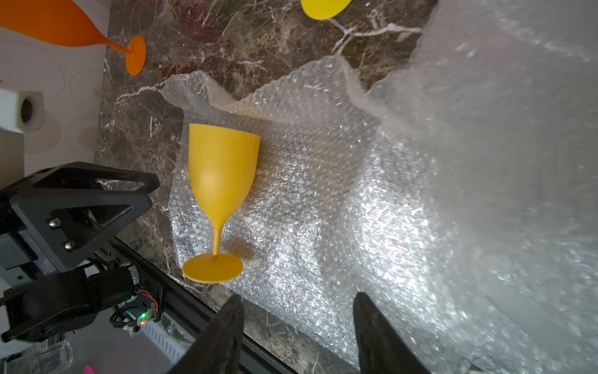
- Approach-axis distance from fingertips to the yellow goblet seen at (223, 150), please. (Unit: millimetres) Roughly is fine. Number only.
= 158
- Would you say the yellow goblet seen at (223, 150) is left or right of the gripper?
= left
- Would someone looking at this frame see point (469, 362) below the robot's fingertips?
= yes
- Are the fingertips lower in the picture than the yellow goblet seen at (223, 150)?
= yes
